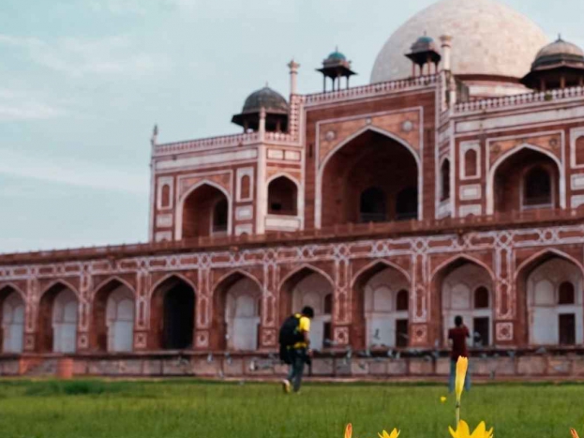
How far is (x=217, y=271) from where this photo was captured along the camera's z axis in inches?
1164

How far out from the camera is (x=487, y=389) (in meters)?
12.6

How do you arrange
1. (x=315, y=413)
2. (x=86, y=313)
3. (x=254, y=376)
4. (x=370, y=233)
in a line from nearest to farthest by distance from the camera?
1. (x=315, y=413)
2. (x=254, y=376)
3. (x=370, y=233)
4. (x=86, y=313)

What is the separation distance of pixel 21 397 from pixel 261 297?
1858 cm

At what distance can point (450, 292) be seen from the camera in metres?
27.0

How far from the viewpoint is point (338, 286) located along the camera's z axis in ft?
89.4

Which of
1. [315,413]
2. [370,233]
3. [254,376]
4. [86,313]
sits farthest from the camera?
[86,313]

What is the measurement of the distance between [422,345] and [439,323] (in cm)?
82

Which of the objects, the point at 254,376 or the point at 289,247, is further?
the point at 289,247

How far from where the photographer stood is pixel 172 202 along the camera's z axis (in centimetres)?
3596

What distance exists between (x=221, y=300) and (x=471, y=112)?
9776 mm

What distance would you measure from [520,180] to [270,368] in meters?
11.3

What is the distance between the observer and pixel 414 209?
35.3 m

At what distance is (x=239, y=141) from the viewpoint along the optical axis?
34.7 m

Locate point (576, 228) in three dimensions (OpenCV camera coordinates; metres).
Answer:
(7.44, 0.22, 23.87)

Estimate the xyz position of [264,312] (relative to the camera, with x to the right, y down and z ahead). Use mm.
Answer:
(-769, 2778, 28091)

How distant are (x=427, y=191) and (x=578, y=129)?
222 inches

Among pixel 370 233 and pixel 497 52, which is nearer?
pixel 370 233

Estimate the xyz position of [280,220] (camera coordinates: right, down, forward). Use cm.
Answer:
(-35, 8, 3407)

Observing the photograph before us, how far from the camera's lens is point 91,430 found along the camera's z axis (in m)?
5.67

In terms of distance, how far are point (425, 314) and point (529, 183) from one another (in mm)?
7509

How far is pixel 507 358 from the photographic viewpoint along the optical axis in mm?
20043

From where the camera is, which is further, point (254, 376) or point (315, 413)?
point (254, 376)
